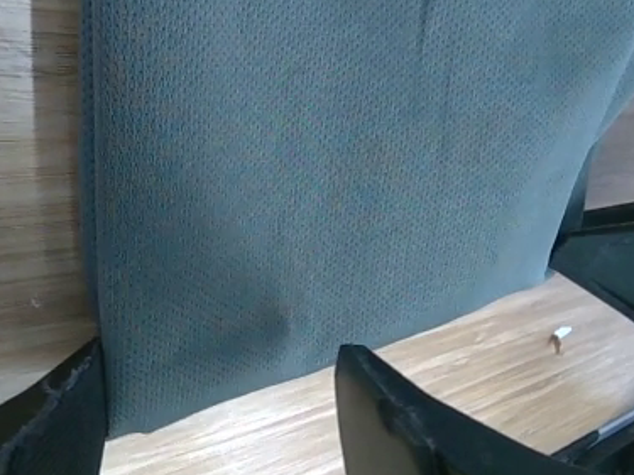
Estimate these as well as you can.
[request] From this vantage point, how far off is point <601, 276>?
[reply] around 23.3 centimetres
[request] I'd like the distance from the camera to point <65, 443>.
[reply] around 10.2 centimetres
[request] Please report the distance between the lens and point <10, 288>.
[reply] around 12.4 centimetres
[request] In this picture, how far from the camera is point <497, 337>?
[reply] around 28.0 centimetres
